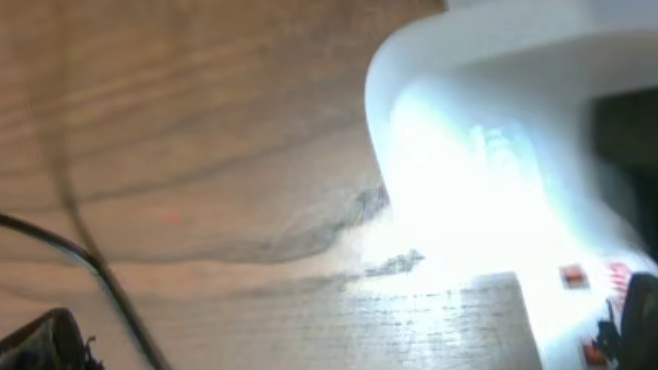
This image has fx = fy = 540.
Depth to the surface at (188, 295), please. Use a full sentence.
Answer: From where the picture was taken, the surface at (188, 295) is about 8.3in away.
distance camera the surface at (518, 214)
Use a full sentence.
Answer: The camera sees the surface at (518, 214) at a depth of 3.6in.
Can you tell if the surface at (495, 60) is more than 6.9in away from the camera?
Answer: No.
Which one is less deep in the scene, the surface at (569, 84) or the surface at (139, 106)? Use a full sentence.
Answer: Of the surface at (569, 84) and the surface at (139, 106), nearest the camera position is the surface at (569, 84).
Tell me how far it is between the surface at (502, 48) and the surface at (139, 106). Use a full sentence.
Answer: Between the surface at (502, 48) and the surface at (139, 106), the distance is 5.3in.
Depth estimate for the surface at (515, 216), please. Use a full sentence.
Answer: The picture puts the surface at (515, 216) at a depth of 3.7in.
